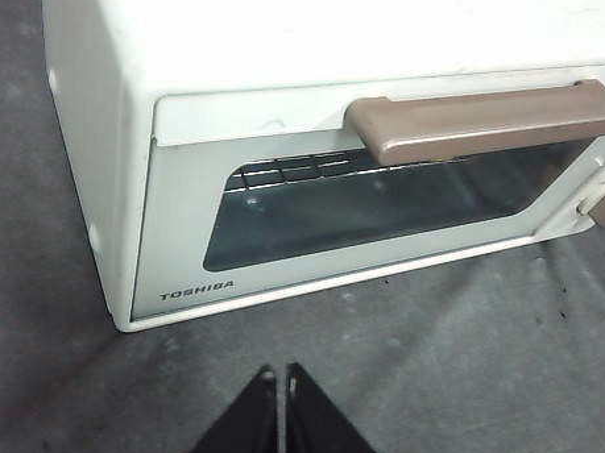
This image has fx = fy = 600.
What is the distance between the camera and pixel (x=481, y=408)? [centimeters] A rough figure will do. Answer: 39 cm
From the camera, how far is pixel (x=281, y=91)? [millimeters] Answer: 209 mm
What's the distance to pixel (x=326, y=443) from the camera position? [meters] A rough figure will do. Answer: 0.09 m
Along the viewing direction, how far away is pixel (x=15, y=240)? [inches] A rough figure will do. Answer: 14 in
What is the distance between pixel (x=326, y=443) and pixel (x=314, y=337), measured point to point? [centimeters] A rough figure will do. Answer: 30 cm
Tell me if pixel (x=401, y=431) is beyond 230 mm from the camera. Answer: yep
